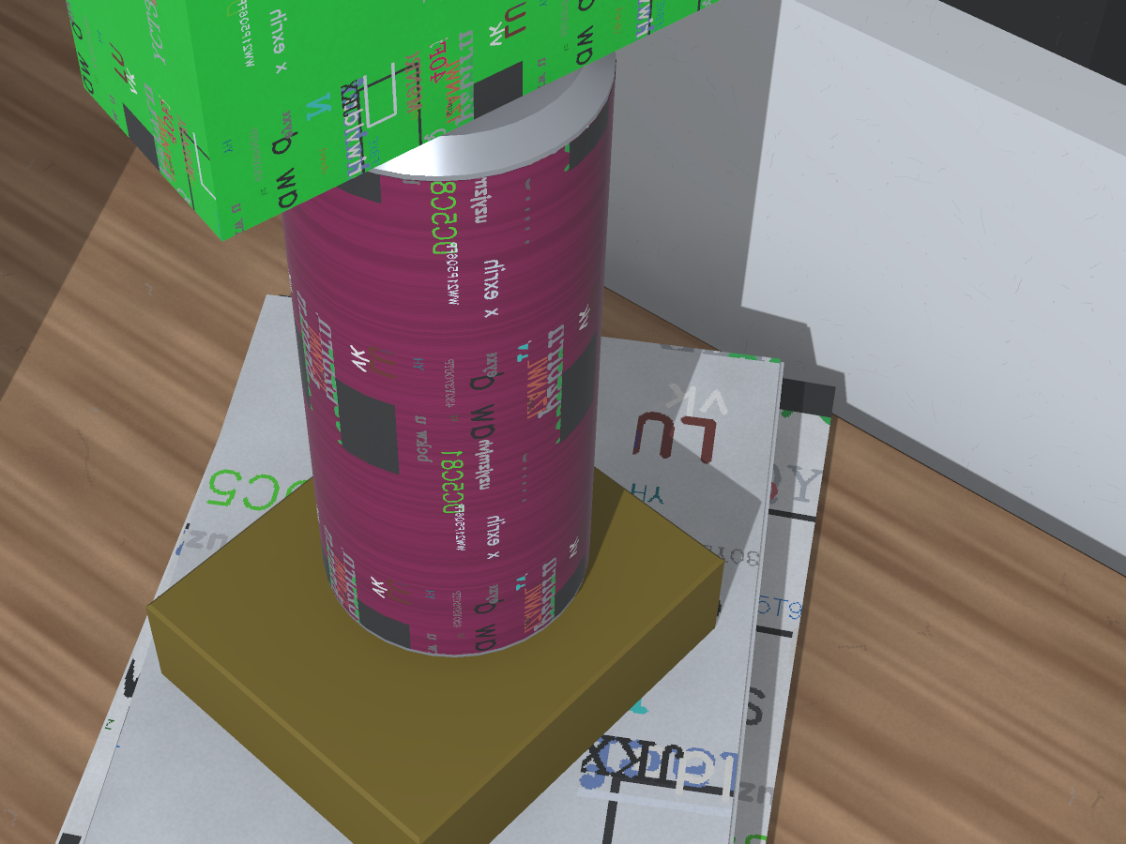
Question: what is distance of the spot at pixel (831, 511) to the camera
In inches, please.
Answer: around 19.3 inches

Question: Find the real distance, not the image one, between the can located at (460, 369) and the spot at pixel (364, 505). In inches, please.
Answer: around 1.8 inches

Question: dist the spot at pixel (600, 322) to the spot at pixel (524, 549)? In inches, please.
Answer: around 1.9 inches

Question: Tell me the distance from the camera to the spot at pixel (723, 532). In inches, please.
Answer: around 17.5 inches

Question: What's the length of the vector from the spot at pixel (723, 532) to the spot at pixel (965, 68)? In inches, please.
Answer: around 4.4 inches

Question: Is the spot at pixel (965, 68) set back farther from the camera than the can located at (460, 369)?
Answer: yes

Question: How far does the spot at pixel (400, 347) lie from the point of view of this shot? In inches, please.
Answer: around 12.5 inches

